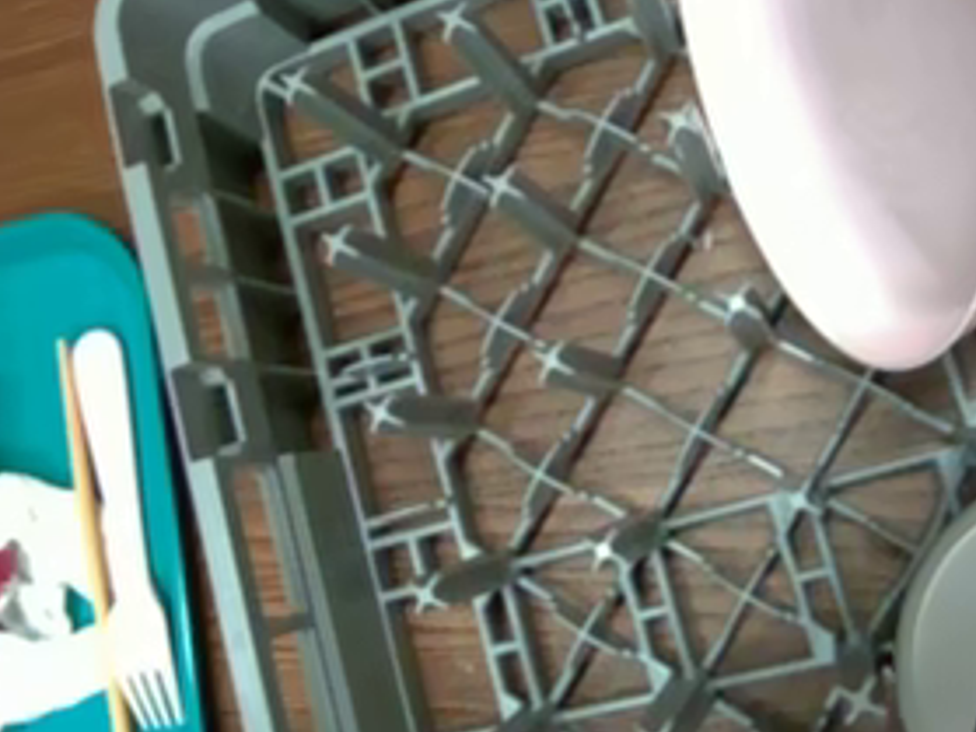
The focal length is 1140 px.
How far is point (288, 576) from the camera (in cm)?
35.8
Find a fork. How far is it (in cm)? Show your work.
Position in the image: (99, 358)
Opposite edges: (89, 330), (155, 728)
Apparent size = sqrt((155 - 89)^2 + (728 - 330)^2) = 403 px
Physical size: about 15.8 cm
Depth = focal length * physical size / apparent size = 1140 * 15.8 / 403 = 44.7 cm
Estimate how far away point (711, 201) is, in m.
0.383
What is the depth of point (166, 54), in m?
0.385
